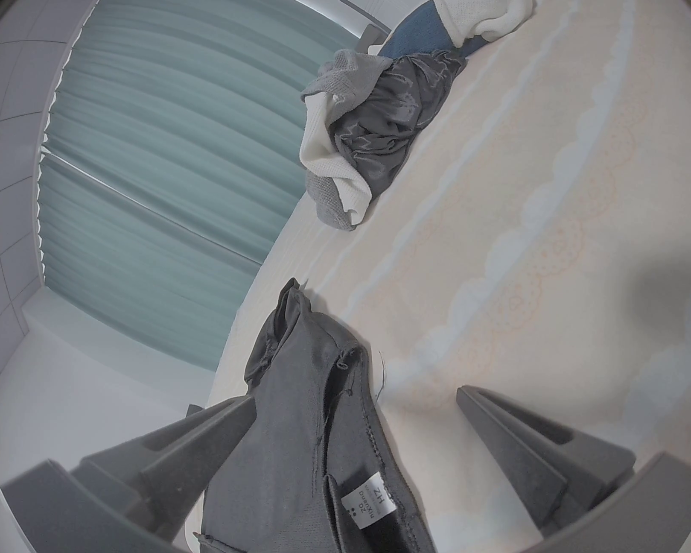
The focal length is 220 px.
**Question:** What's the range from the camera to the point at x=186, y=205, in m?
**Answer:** 1.354

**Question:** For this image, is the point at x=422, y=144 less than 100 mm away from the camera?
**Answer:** No.

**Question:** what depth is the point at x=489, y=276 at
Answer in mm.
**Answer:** 88

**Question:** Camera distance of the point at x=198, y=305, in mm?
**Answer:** 1774

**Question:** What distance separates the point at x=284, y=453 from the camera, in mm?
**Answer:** 151

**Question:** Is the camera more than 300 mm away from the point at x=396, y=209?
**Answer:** No.

